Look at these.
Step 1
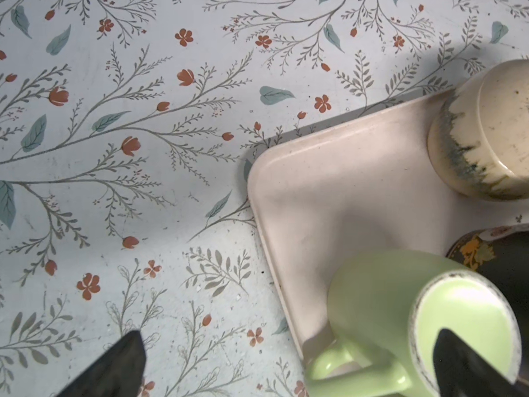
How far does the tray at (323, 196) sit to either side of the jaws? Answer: 3 cm to the right
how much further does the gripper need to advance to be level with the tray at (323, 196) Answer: 16 cm
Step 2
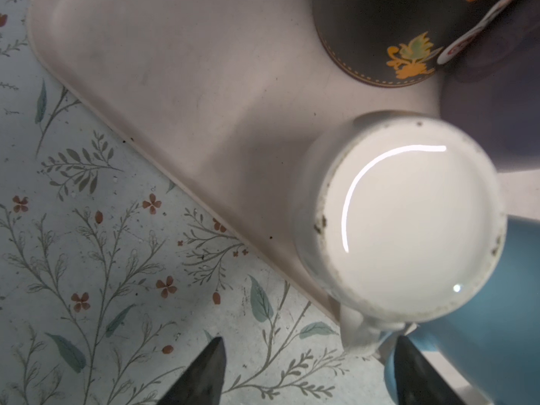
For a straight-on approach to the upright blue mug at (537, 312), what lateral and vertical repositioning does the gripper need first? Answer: 7 cm to the right and 2 cm up
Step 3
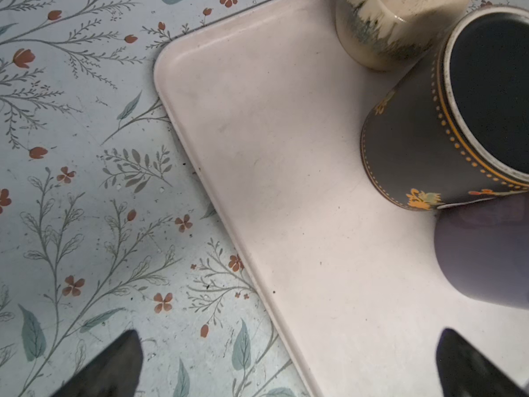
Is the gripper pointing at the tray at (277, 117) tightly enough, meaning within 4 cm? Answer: yes
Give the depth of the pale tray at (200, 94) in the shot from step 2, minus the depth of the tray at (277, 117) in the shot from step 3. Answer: -9 cm
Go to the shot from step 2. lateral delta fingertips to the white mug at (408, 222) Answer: 3 cm to the right
